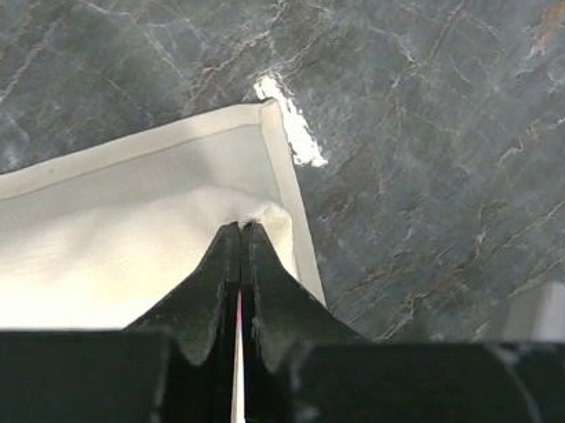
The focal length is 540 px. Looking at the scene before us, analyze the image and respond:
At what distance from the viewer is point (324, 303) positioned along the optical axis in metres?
0.269

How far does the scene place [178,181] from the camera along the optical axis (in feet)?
0.766

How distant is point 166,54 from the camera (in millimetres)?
220

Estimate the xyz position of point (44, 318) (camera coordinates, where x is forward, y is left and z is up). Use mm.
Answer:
(211, 94, -42)

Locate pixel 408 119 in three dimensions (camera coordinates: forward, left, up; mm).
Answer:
(250, -58, 43)

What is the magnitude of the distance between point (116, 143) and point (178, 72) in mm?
41

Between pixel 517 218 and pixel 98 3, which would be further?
pixel 517 218

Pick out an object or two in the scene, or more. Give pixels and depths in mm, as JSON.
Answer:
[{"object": "napkin", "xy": [61, 237], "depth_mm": 216}]

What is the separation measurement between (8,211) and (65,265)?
0.038 metres

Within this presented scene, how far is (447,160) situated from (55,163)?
17.8cm

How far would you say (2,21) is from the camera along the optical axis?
20.3 centimetres

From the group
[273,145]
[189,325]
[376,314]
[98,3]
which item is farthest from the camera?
[376,314]

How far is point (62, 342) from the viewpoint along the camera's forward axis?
3.5 centimetres

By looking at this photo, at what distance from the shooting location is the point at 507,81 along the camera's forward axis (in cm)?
25.5

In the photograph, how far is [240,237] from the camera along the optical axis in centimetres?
13.7

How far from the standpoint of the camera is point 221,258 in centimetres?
11.8

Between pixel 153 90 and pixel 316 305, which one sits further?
pixel 153 90

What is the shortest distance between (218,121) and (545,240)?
7.00 inches
